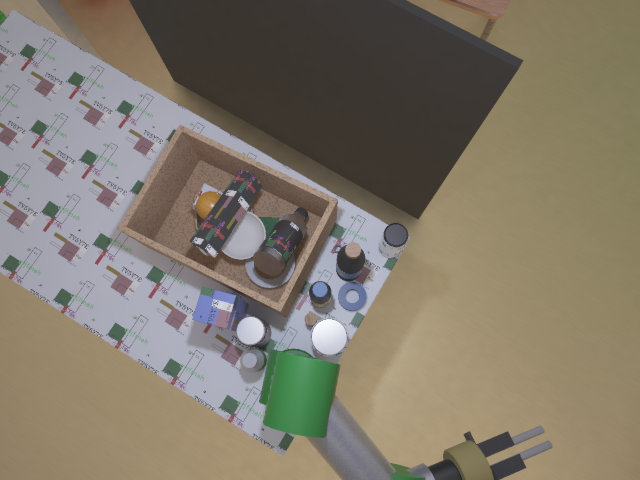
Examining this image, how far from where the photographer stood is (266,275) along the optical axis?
125.0cm

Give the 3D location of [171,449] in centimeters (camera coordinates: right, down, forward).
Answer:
(-56.0, 79.1, 201.9)

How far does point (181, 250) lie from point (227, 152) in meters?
0.279

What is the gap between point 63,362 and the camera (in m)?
2.093

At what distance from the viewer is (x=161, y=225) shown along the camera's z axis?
127.6 centimetres

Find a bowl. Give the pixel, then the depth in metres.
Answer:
(245, 237), 1.203 metres

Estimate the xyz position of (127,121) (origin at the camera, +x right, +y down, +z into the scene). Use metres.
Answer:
(-0.482, -0.297, 1.340)

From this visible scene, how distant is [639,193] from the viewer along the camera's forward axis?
2.208 metres

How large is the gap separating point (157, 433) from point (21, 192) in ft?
3.691

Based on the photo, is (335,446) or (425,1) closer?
(335,446)

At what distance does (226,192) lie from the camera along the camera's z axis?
111.8 centimetres

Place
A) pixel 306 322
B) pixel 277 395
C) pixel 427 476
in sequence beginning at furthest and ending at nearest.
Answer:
pixel 306 322 → pixel 427 476 → pixel 277 395

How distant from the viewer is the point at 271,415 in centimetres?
73.3

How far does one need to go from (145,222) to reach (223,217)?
0.215m

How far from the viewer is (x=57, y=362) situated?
6.868 ft

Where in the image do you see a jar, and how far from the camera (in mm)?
[329,337], 1127 mm

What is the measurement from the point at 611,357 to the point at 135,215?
73.09 inches

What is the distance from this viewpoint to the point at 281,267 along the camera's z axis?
108.8 centimetres

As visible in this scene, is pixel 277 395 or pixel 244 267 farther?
pixel 244 267
